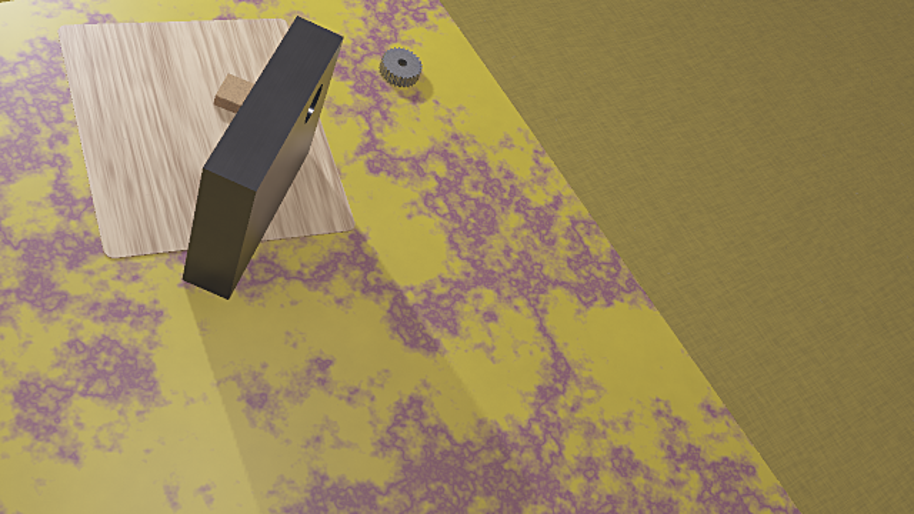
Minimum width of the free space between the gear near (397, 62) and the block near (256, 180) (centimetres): 13.9
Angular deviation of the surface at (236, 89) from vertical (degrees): 90
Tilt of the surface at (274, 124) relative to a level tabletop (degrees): 0
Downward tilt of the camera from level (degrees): 52
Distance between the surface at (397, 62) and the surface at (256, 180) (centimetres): 37.7
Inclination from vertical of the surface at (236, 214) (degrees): 0
